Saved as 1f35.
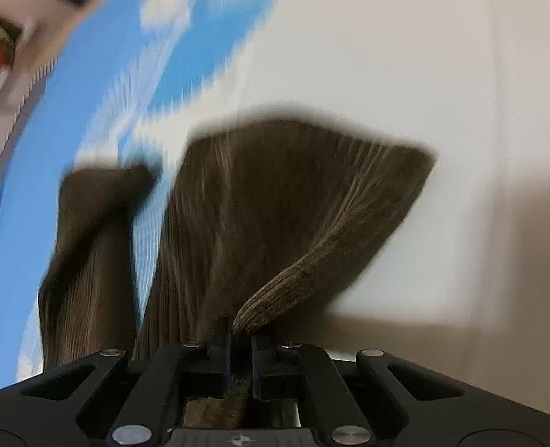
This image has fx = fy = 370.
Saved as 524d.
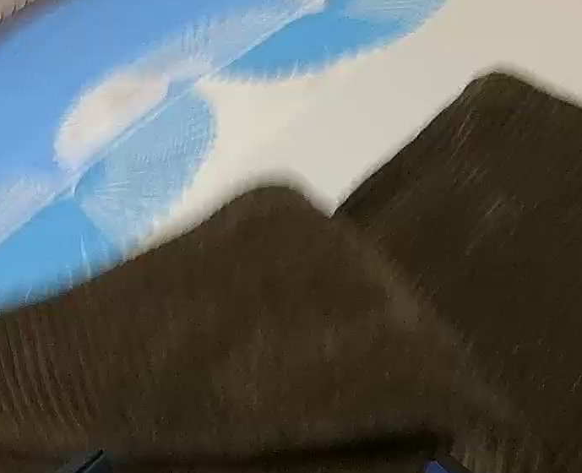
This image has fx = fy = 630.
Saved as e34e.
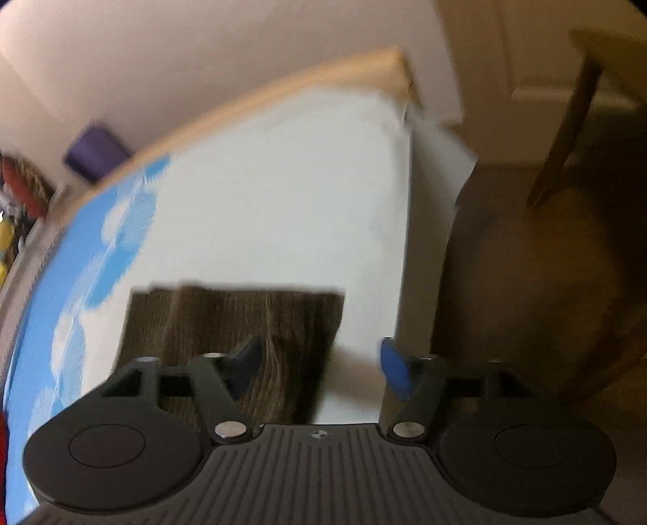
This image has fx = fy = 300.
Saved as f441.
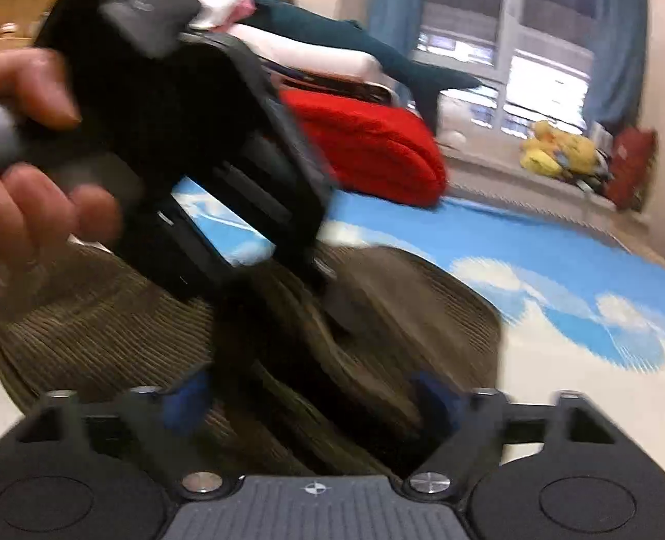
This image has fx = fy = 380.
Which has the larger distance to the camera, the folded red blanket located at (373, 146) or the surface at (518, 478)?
folded red blanket located at (373, 146)
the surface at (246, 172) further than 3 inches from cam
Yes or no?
yes
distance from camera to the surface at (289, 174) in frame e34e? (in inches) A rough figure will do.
12
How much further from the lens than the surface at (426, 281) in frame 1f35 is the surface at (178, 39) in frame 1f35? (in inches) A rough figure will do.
9
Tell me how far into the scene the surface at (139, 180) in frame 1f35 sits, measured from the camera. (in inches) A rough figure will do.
12
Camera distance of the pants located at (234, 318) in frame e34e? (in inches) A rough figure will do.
9
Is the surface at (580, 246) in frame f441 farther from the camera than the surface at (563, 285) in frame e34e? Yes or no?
yes
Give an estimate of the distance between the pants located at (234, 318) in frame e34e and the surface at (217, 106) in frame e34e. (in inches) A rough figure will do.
36
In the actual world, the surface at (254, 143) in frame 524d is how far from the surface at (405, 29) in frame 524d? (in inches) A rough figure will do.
7
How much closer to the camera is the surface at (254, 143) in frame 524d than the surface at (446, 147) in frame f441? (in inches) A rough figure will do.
39
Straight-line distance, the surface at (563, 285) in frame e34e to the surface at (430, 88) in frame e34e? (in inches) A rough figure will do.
24
